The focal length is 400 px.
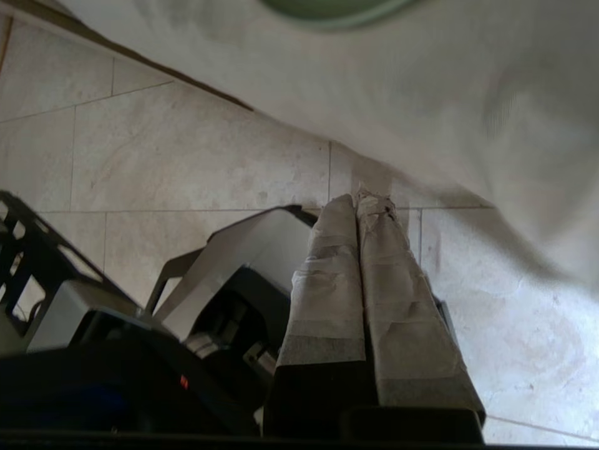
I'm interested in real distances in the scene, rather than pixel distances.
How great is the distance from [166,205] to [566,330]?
935mm

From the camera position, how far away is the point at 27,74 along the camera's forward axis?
1.598 m

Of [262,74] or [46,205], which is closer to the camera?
[262,74]

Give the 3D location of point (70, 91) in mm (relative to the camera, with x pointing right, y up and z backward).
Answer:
(-776, 452, -1410)

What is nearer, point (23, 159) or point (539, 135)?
point (539, 135)

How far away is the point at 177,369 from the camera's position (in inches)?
15.62

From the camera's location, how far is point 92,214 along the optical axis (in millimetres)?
1282

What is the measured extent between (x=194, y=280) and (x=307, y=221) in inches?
8.85

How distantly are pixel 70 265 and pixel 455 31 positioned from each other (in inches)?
17.86

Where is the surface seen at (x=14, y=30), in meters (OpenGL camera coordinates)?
(-1.156, 0.789, -1.702)

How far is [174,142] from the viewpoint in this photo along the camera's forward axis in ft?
3.588

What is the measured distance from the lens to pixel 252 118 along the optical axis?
3.142 ft

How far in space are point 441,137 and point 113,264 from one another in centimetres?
119.1

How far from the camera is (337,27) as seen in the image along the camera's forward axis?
0.224 meters

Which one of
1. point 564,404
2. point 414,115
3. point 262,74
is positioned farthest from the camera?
point 564,404

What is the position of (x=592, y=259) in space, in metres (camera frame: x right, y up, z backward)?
(0.152, -0.018, -0.199)

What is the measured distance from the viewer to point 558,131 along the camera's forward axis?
0.567ft

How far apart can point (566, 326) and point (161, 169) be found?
0.987 metres

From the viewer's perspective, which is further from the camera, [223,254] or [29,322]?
[223,254]

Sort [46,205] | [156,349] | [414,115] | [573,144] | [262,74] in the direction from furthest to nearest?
[46,205], [156,349], [262,74], [414,115], [573,144]

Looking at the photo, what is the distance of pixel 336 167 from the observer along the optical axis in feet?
2.654

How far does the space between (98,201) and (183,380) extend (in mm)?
1035

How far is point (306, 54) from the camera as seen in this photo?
236 mm
